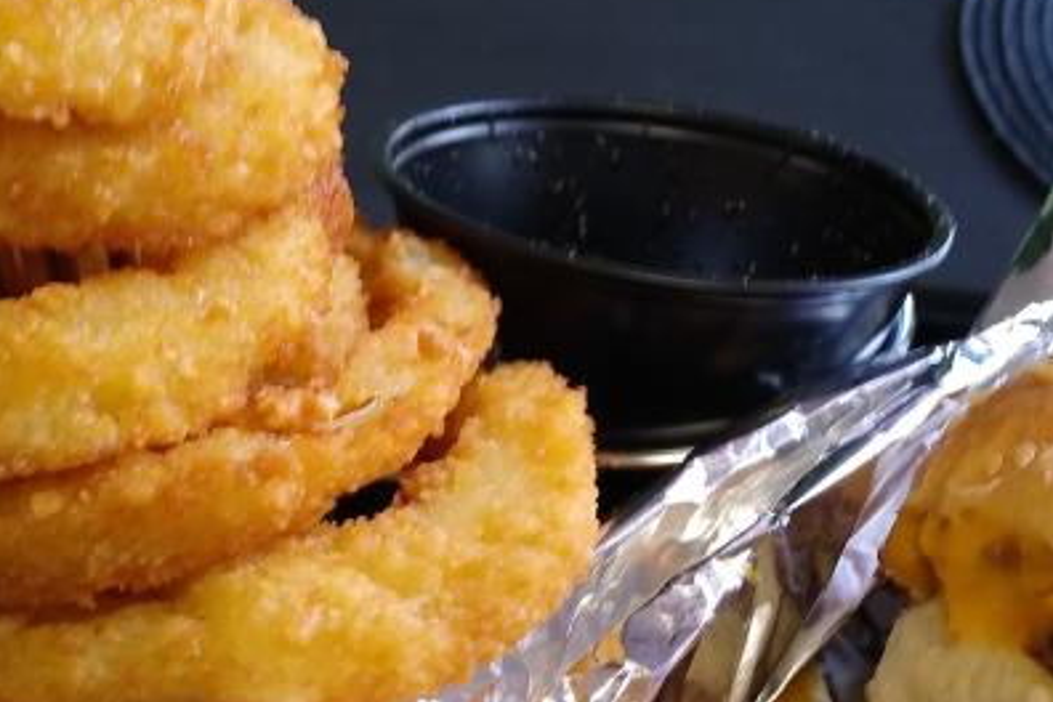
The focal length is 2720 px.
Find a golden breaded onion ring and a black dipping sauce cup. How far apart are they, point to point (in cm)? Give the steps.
Golden breaded onion ring: at (227, 618), depth ≈ 28.7 cm
Black dipping sauce cup: at (671, 251), depth ≈ 38.1 cm
Offset across the image ≈ 6.9 cm
Depth offset = 38.1 - 28.7 = 9.4 cm
Distance = √(offset across the image² + depth offset²) = √(6.9² + 9.4²) = 11.7 cm
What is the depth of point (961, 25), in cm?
49.7
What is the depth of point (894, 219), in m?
0.367
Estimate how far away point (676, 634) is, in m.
0.328
